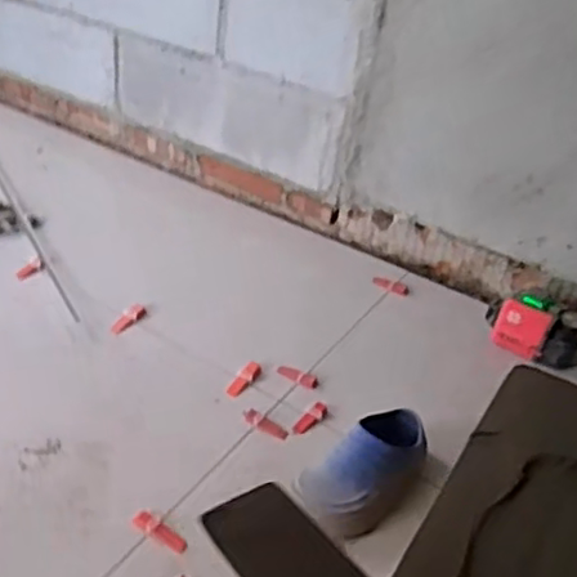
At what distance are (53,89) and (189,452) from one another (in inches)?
47.28

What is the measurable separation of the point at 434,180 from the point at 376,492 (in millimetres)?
664

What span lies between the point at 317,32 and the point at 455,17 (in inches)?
9.95

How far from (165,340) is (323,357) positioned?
0.290 meters

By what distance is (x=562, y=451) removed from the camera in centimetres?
82.2

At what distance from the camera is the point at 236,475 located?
1176 millimetres

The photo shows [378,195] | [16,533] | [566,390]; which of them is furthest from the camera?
[378,195]

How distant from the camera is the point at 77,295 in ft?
4.816

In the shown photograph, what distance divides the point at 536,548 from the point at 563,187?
860 millimetres

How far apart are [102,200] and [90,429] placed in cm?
71.5

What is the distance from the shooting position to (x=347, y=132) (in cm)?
159.0

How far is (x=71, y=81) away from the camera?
6.413ft

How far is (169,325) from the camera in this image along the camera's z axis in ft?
4.717

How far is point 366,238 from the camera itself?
1714 mm

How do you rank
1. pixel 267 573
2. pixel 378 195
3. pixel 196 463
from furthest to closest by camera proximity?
pixel 378 195
pixel 196 463
pixel 267 573

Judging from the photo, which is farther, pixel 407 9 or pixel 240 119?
pixel 240 119

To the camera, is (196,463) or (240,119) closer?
(196,463)

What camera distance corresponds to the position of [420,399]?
1.360m

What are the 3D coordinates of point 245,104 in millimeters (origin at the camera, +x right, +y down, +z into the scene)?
(-101, -388, 1698)

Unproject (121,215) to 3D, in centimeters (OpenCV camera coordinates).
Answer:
(-38.1, -16.4, 172.5)

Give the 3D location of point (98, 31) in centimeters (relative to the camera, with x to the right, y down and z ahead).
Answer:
(-45.4, -60.5, 182.7)

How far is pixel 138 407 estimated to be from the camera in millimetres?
1267

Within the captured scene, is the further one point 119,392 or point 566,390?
point 119,392
